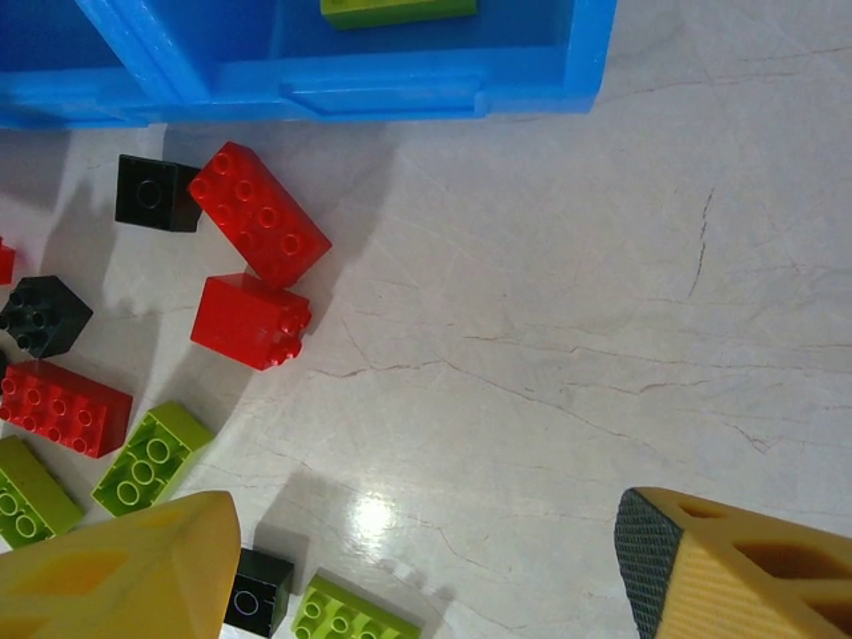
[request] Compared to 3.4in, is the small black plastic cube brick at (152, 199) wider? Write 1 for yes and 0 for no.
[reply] 0
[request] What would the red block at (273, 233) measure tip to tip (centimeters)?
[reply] 6.5
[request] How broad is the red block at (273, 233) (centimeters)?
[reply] 3.4
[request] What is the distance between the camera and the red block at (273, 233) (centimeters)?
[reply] 23.6
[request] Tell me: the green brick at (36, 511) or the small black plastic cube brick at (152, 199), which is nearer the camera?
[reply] small black plastic cube brick
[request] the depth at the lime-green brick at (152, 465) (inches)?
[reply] 10.5
